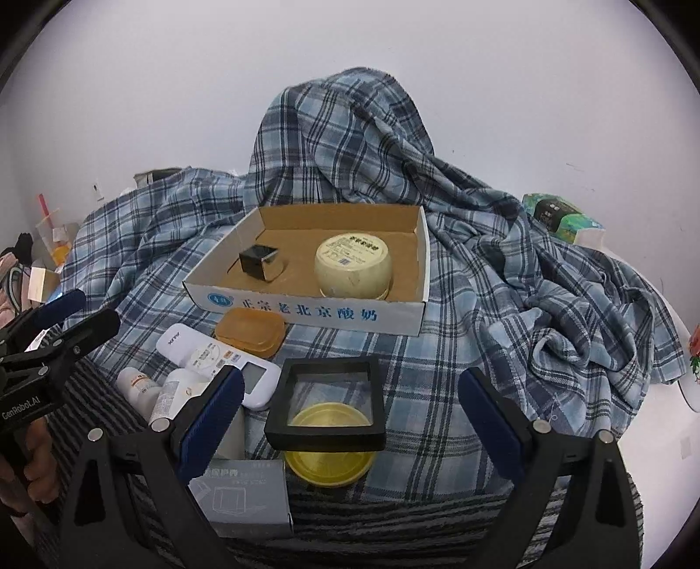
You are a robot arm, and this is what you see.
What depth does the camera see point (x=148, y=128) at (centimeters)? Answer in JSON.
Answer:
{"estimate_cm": 45.1}
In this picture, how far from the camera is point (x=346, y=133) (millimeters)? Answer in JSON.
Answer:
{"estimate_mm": 296}
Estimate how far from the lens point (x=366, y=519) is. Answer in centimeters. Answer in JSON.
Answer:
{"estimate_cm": 9.7}
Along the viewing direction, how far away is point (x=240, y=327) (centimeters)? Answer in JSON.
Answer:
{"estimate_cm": 22.3}
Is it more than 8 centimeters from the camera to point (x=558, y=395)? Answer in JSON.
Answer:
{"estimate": true}
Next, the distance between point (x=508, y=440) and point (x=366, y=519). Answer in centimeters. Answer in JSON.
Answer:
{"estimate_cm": 8.6}
